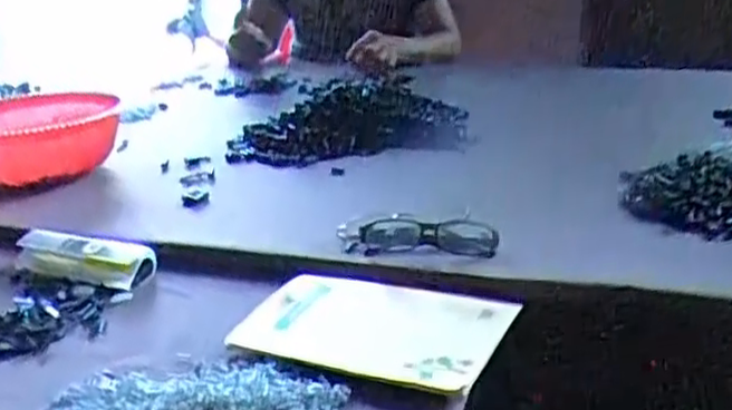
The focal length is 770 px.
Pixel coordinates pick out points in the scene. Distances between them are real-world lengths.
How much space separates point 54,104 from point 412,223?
0.668 m

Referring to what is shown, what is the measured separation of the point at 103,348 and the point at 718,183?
66.4cm

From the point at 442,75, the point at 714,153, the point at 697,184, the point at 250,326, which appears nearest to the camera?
the point at 250,326

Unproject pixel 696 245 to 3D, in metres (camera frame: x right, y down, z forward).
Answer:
(0.325, 0.040, 0.760)

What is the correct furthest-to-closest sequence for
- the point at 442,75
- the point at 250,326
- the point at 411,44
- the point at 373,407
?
the point at 411,44, the point at 442,75, the point at 250,326, the point at 373,407

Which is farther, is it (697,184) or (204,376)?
(697,184)

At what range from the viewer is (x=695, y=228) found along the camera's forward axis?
2.523 feet

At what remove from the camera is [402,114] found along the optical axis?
1.218m

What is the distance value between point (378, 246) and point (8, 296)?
1.212 ft

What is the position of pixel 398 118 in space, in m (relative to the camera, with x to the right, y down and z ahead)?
(0.053, -0.139, 1.244)

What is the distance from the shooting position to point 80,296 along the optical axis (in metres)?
0.745

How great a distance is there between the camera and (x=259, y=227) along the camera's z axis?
1.235m

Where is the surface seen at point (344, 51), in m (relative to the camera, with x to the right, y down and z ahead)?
(-0.047, -0.330, 1.665)

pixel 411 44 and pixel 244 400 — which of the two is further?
pixel 411 44

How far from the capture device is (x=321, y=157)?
3.480 feet

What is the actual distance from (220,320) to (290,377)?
13.7 centimetres

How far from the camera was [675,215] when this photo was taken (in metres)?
0.776

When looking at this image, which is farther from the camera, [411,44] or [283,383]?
[411,44]

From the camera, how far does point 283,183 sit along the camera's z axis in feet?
3.598

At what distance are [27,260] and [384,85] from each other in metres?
0.562

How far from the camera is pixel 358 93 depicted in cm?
122.2

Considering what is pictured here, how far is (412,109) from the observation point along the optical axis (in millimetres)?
1195

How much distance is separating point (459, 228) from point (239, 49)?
1.110m
